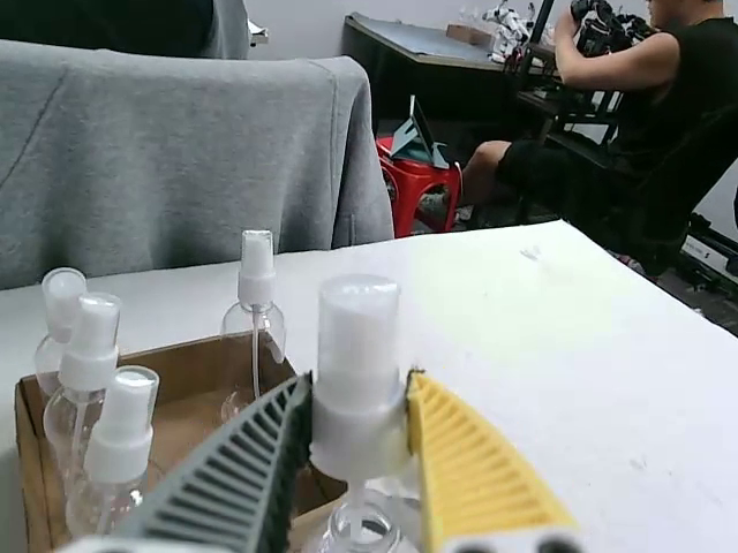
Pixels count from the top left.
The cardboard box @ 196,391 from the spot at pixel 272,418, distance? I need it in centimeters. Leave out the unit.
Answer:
31.2
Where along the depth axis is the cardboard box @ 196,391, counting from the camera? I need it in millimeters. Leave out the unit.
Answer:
394
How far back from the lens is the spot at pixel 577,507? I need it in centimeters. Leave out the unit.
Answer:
37.2
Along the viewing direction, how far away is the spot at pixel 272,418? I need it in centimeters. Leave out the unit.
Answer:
10.7
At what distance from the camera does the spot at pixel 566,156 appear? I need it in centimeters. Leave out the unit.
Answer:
178.2
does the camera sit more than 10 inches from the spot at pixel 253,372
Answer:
yes
